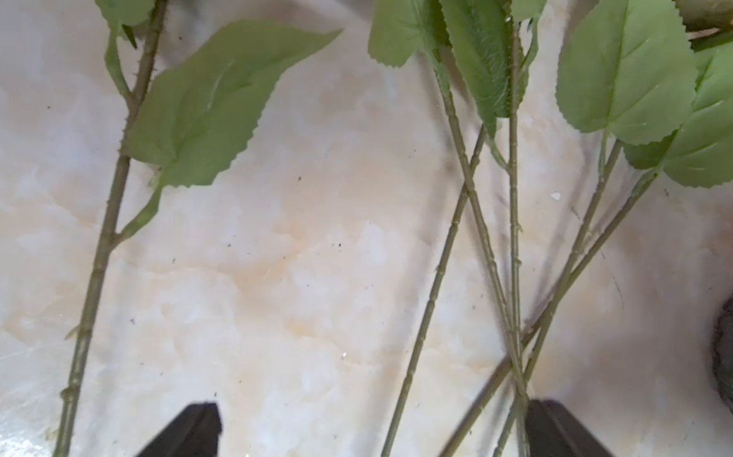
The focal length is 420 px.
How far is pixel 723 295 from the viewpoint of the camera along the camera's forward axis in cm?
31.6

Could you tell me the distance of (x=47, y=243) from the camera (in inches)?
6.55

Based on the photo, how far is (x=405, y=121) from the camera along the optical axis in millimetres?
219

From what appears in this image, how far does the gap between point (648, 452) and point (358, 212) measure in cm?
24.9

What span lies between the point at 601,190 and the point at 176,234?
24.8 cm

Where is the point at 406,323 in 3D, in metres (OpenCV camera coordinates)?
(0.021, 0.044, 0.223)

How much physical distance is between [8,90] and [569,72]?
0.832ft

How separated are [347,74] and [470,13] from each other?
2.62 inches

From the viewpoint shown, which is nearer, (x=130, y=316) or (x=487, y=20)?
(x=130, y=316)

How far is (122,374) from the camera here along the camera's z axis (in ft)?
0.584

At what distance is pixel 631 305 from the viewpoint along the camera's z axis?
282mm

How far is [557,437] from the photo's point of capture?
8.7cm

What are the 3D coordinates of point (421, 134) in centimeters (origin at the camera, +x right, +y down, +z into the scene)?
(3.0, -4.8, 22.3)

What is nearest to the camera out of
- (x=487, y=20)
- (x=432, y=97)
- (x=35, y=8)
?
(x=35, y=8)

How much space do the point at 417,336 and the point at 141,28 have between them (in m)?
0.182

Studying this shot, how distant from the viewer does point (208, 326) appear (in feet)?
0.620

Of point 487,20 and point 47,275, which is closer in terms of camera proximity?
point 47,275

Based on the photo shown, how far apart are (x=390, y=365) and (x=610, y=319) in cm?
15.4

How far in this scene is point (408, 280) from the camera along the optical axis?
223 mm

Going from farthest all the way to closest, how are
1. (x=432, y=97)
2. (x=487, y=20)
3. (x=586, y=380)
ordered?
1. (x=586, y=380)
2. (x=432, y=97)
3. (x=487, y=20)

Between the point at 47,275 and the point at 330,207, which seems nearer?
the point at 47,275

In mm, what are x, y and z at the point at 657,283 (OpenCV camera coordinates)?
(197, 34, 291)

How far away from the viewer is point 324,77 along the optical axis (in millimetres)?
203
